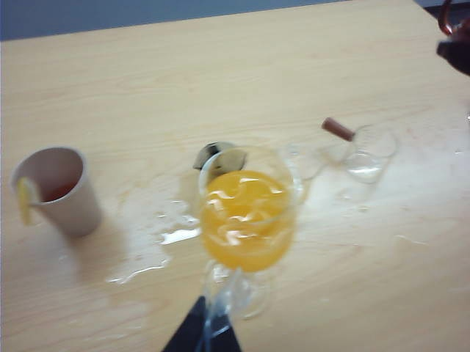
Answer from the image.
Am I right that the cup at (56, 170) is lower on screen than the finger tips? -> No
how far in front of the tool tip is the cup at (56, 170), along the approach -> 27.5 cm
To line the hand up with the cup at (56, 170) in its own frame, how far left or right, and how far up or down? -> Left 20.7 cm / down 10.1 cm
